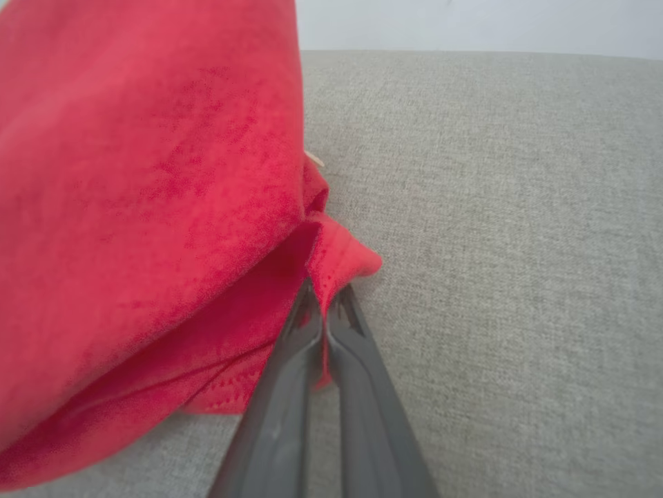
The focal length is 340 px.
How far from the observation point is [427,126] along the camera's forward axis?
178 mm

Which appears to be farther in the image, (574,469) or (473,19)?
(473,19)

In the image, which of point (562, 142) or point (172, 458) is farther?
point (562, 142)

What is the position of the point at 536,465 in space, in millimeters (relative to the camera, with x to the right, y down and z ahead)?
(53, 56, 80)

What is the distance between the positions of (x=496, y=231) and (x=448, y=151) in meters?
0.05

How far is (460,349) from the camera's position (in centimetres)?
10.1

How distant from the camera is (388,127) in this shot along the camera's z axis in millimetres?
183

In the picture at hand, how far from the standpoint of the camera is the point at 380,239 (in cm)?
13.2

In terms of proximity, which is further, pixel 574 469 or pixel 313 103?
pixel 313 103

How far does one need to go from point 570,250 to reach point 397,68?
0.577 ft

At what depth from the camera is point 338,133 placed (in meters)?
0.19

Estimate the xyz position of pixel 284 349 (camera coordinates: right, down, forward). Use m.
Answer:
(-0.011, 0.023, 0.077)

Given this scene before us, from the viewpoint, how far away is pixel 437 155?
0.16 m

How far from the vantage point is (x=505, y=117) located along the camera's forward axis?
173mm

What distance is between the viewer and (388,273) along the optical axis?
4.81 inches

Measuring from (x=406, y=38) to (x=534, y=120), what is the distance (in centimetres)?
30.3

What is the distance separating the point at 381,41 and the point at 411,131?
1.021 ft
